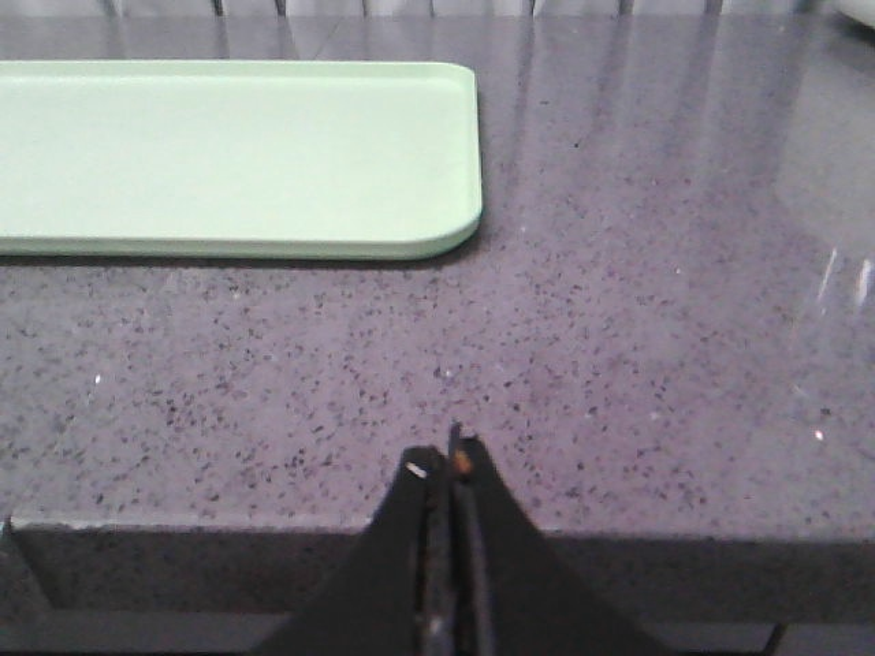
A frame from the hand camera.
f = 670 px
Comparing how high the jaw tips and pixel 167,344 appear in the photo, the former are lower.
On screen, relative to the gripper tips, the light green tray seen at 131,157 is higher.
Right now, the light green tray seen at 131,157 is 32.0 centimetres from the gripper tips.
